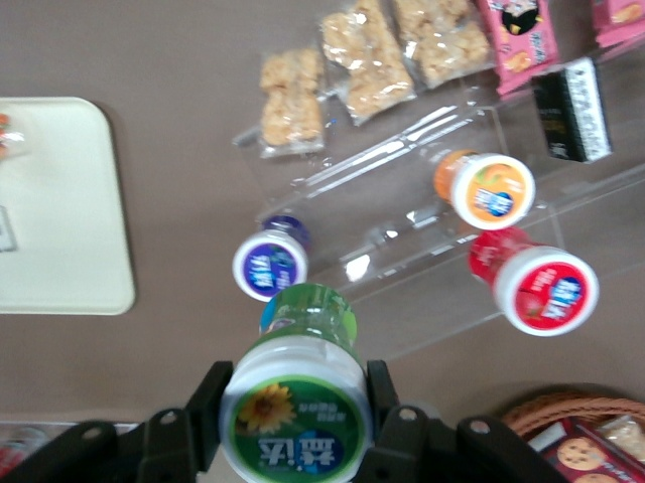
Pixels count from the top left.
Order the spot at pixel (362, 423) and the spot at pixel (520, 453) by distance to the camera: which is closest?
The spot at pixel (520, 453), I think.
What's the depth of the spot at pixel (126, 455) in this frame? A rough figure will do.
I'd estimate 4 inches.
Depth of the spot at pixel (97, 131) from the viewer? A rough figure will do.
I'd say 18 inches.
Seen from the camera, which is farther off, the spot at pixel (285, 439) or the spot at pixel (178, 444)?
That's the spot at pixel (285, 439).
Distance between the spot at pixel (362, 423) and the spot at pixel (285, 439) please
A rough figure will do.
approx 1 inch
How far is the spot at pixel (114, 278) from me, looking through this camera? A rough figure will do.
Its depth is about 19 inches.
Between the spot at pixel (178, 444) and the spot at pixel (114, 278), how far is it? A rough figure will do.
It's about 18 inches.
Determine the distance from the spot at pixel (520, 453) to the spot at pixel (126, 455). A rough figure will do.
Just about 4 inches.
